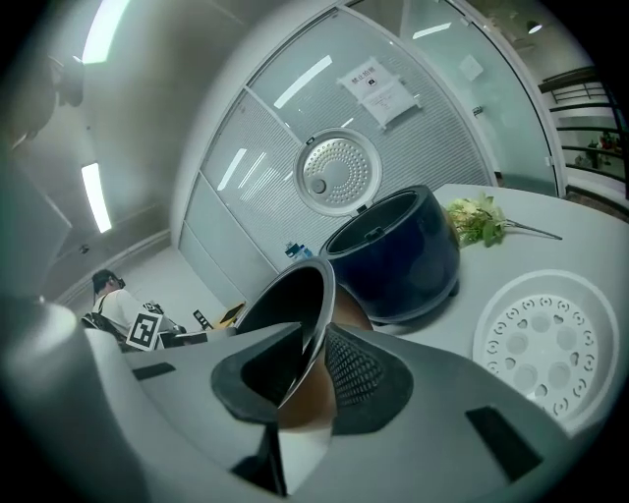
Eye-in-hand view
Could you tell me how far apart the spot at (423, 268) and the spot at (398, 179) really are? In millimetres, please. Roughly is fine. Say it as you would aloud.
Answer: one thousand one millimetres
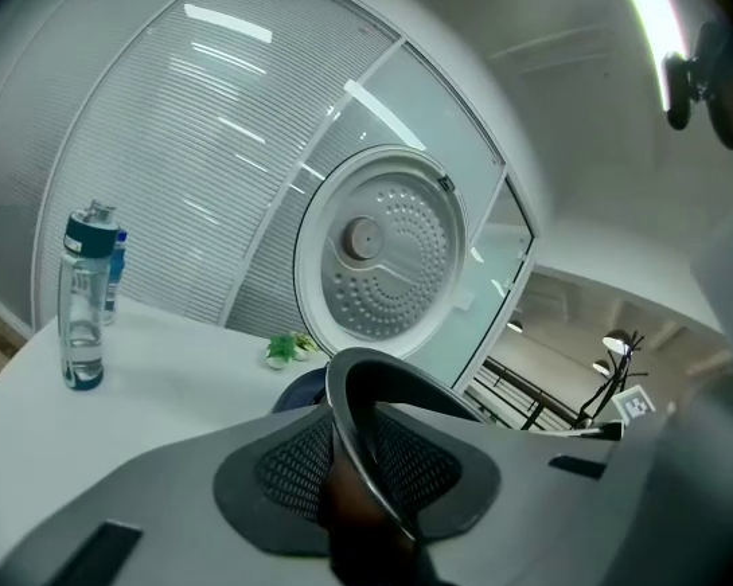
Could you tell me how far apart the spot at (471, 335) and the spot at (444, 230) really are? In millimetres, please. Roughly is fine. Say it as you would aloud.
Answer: one thousand eight hundred twenty-seven millimetres
